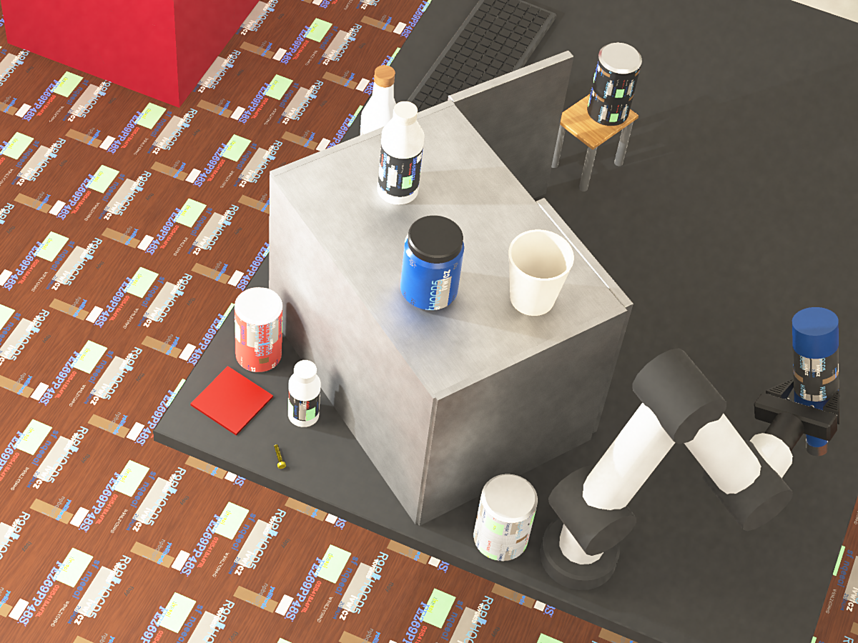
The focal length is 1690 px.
I need to know which is nearer the camera, the tile or the jar at pixel x=432, y=262.

The jar.

Depth of the can at pixel x=505, y=517 from the viewer? Round it.

7 feet.

